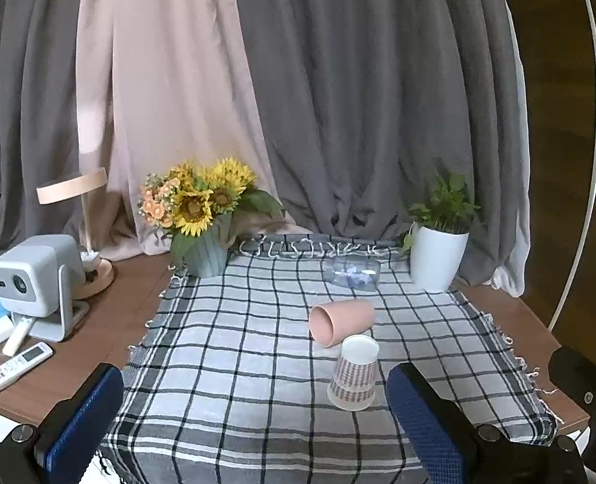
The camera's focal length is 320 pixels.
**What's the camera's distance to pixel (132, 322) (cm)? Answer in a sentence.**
The distance between the lens and pixel (132, 322) is 56.2 cm.

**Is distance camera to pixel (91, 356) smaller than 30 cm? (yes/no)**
no

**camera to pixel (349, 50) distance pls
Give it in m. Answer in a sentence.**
In camera coordinates, pixel (349, 50) has a depth of 0.678 m.

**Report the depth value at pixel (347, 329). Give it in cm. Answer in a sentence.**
Pixel (347, 329) sits 51.6 cm from the camera.

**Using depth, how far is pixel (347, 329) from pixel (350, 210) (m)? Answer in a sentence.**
Pixel (347, 329) and pixel (350, 210) sit about 0.397 m from each other.

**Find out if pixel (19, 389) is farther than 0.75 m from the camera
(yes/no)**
no

